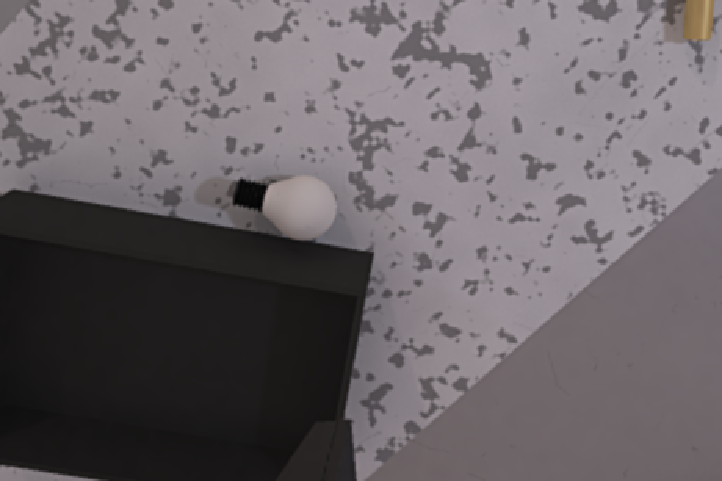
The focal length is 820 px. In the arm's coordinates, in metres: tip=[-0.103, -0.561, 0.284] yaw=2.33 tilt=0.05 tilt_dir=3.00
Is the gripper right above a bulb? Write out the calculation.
Bulb: pixel (290, 204)
Spot straight below the gripper: (487, 143)
Gap right in the image ≈ -0.077 m
Gap up in the image ≈ -0.015 m
Image right, in the arm's axes = (cos(yaw), sin(yaw)) = (cos(2.33), sin(2.33)) = (-0.688, 0.725)
Image up, in the arm's axes = (-sin(yaw), cos(yaw)) = (-0.725, -0.688)
Move = gap right × image right + gap up × image up = -0.077 × (-0.688, 0.725) + (-0.015) × (-0.725, -0.688) = (0.064, -0.046) m
Goal = tip + move = (-0.103, -0.561) + (0.064, -0.046) = (-0.039, -0.607) m
Distance to move = √(0.064² + (-0.046)²) = 0.079 m
Lined up (within 0.02 m)? 0.079 ≥ 0.02, so no
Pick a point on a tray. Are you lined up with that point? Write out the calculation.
Tray: pixel (148, 345)
Spot straight below the gripper: (487, 143)
Gap right in the image ≈ -0.149 m
Gap up in the image ≈ -0.082 m
Image right, in the arm's axes = (cos(yaw), sin(yaw)) = (cos(2.33), sin(2.33)) = (-0.688, 0.725)
Image up, in the arm's axes = (-sin(yaw), cos(yaw)) = (-0.725, -0.688)
Move = gap right × image right + gap up × image up = -0.149 × (-0.688, 0.725) + (-0.082) × (-0.725, -0.688) = (0.162, -0.052) m
Goal = tip + move = (-0.103, -0.561) + (0.162, -0.052) = (0.059, -0.613) m
Distance to move = √(0.162² + (-0.052)²) = 0.170 m
Lined up (within 0.02 m)? 0.170 ≥ 0.02, so no
